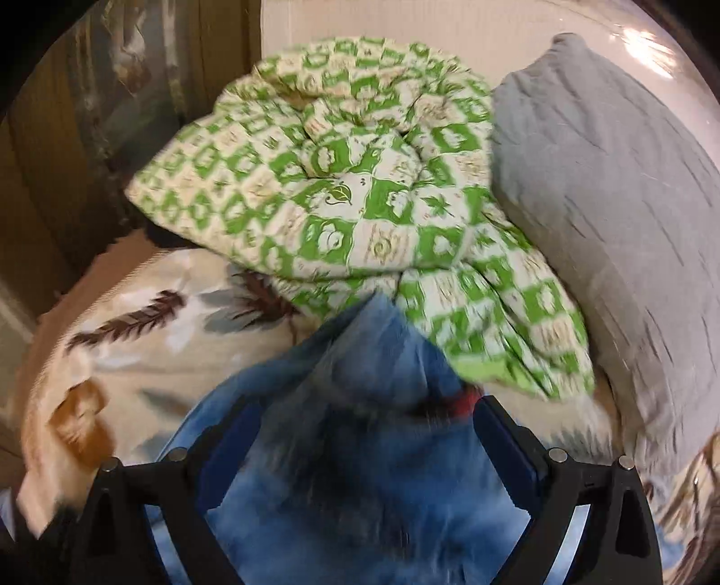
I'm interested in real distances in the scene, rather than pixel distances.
How far apart, point to point, are the point at (310, 326) and the point at (381, 283)? Tell me briefly. Somewhere around 80 mm.
depth from camera for the point at (527, 225)
Answer in a sentence. Its depth is about 242 mm.
Say the depth of the point at (284, 394). Tell me briefly. Looks like 189 mm.
How far do you reckon the point at (527, 225) is from the point at (370, 186)? Tell me briefly. Somewhere around 169 mm.
Does the gap between the lens and the point at (310, 326) exceed 700 mm? Answer yes or no. no
Is the point at (381, 283) nearer the camera than the point at (370, 186) is? Answer yes or no. no
distance camera the point at (490, 385)
Tell me briefly. 256 mm or so.
